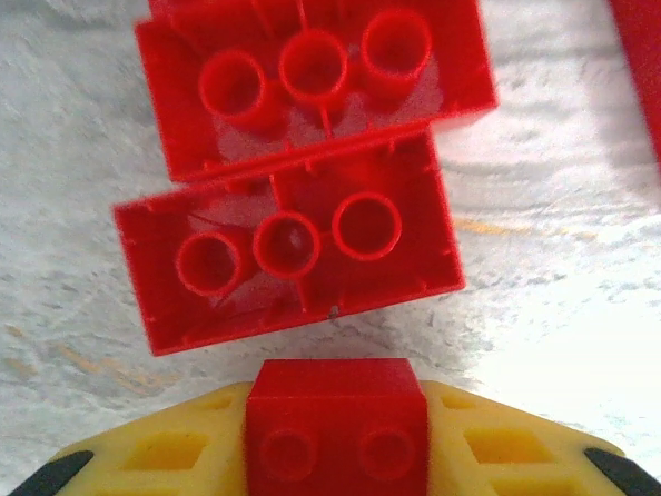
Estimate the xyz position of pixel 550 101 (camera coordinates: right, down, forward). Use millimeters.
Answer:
(51, -34, 100)

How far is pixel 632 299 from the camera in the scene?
0.104 m

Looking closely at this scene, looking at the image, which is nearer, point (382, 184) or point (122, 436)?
point (122, 436)

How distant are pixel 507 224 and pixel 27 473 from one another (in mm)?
142

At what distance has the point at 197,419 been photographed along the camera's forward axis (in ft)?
0.241

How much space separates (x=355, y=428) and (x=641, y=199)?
85 millimetres

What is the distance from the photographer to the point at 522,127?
0.332 ft

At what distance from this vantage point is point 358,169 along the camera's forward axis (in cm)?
9.8

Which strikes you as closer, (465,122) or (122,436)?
(122,436)

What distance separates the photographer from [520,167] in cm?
10.2

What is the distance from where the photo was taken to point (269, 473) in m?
0.074

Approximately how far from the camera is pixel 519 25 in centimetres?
9.9

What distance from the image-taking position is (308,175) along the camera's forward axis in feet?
0.311

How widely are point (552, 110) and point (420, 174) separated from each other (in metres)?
0.041

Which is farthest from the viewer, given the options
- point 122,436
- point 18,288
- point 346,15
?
point 18,288

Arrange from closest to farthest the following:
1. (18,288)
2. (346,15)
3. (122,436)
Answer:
(122,436) < (346,15) < (18,288)

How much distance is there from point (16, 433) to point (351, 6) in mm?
136

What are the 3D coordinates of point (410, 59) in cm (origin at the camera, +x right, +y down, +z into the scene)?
(1.6, -3.7, 8.5)

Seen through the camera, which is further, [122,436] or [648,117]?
[648,117]

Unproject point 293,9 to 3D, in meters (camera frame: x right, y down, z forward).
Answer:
(-0.007, -0.047, 0.085)

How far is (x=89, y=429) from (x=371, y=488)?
8.2 centimetres

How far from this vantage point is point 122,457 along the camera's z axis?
6.3 cm

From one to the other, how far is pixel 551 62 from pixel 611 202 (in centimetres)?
3.6
